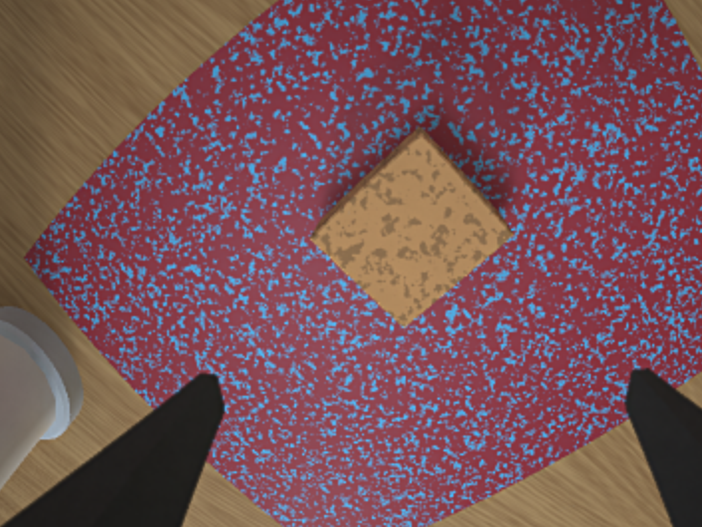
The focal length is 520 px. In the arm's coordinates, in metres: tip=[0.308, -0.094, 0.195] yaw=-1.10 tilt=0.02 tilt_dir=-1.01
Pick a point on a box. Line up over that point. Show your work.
Box: pixel (410, 229)
Where the gripper would land: (416, 233)
Error right in the image ≈ -0.003 m
Error up in the image ≈ 0.001 m
Image right, in the arm's axes = (cos(yaw), sin(yaw)) = (cos(-1.10), sin(-1.10)) = (0.454, -0.891)
Image up, in the arm's axes = (-sin(yaw), cos(yaw)) = (0.891, 0.454)
Move = error right × image right + error up × image up = -0.003 × (0.454, -0.891) + 0.001 × (0.891, 0.454) = (0.000, 0.003) m
New position = tip + move = (0.308, -0.094) + (0.000, 0.003) = (0.308, -0.091) m
Distance to move = √(0.000² + 0.003²) = 0.003 m
Lined up already (within 0.02 m)? 0.003 < 0.02, so yes
